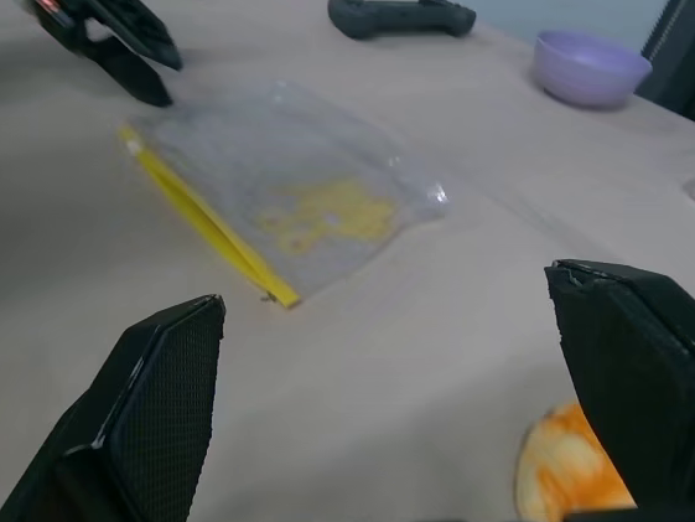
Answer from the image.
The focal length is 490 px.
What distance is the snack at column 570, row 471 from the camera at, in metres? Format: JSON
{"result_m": 0.206}
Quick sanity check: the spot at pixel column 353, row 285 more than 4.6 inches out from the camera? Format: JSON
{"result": true}
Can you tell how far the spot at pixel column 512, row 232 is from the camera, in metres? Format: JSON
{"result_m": 0.340}
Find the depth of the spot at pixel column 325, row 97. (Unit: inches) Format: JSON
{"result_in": 17.9}
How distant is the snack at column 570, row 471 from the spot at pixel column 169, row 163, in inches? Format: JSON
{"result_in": 12.0}
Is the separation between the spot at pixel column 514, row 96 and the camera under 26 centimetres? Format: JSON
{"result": false}
